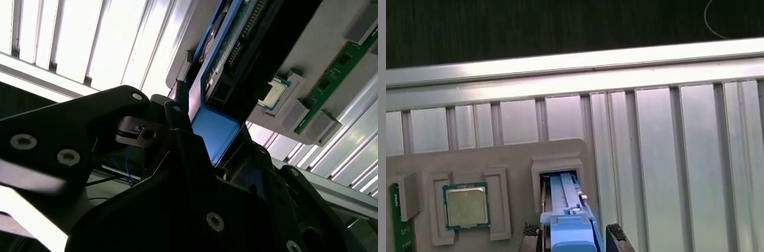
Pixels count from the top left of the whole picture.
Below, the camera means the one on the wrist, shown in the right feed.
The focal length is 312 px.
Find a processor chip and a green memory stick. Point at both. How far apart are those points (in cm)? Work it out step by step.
Processor chip: pixel (466, 207), depth ≈ 25.0 cm
Green memory stick: pixel (401, 242), depth ≈ 24.2 cm
Offset across the image ≈ 5.6 cm
Depth offset = 25.0 - 24.2 = 0.8 cm
Total distance = √(offset across the image² + depth offset²) = √(5.6² + 0.8²) = 5.7 cm
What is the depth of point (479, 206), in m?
0.251
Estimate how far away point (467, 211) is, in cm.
25.0
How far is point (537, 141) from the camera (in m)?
0.270
